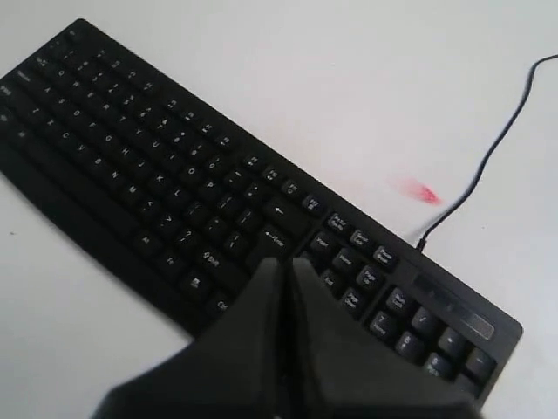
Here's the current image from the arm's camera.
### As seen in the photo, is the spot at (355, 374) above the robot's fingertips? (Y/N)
N.

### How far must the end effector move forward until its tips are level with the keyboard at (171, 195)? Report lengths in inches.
7.8 inches from the fingertips.

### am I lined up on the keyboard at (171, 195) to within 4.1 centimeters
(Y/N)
N

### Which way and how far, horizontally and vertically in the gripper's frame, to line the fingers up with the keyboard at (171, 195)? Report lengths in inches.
It's 3.1 inches to the left and 1.6 inches down in the gripper's frame.

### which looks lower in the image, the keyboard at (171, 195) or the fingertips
The fingertips are lower in the image.

